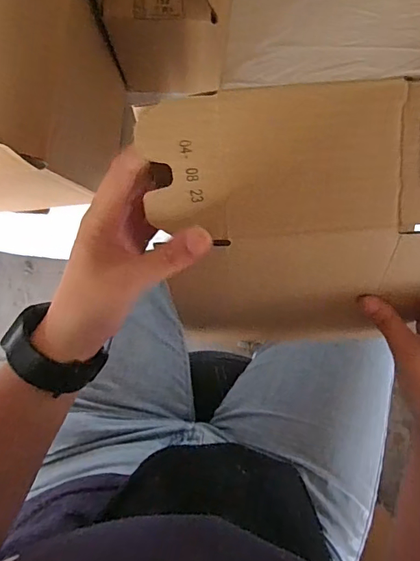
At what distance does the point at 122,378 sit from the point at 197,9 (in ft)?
1.30

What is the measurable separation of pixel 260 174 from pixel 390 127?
0.269 feet

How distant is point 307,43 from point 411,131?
278 mm

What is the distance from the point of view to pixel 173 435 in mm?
504

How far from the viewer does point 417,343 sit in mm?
326

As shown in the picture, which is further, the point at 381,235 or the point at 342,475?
the point at 342,475

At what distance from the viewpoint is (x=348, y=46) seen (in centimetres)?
44.9

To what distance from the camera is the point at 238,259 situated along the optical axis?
0.30m

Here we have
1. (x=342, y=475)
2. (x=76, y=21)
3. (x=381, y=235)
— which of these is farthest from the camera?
(x=342, y=475)

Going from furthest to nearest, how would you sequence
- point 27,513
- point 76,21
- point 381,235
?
point 27,513, point 76,21, point 381,235

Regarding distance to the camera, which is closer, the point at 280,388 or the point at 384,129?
the point at 384,129

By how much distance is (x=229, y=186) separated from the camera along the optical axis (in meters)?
0.26

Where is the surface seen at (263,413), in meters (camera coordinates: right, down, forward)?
(0.065, 0.151, 0.532)

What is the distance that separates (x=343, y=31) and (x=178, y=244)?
373 millimetres

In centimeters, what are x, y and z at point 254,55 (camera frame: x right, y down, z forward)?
(4.9, -24.7, 44.3)

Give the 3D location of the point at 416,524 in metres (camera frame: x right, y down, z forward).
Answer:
(0.156, 0.179, 0.343)

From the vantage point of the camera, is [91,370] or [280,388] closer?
[91,370]

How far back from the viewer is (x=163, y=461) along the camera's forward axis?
1.401 ft

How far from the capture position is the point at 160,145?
0.811 ft

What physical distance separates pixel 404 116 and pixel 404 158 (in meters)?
0.03

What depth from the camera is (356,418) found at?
513 mm

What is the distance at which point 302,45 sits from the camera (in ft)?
1.48

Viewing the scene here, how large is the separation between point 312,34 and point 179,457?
0.47 m
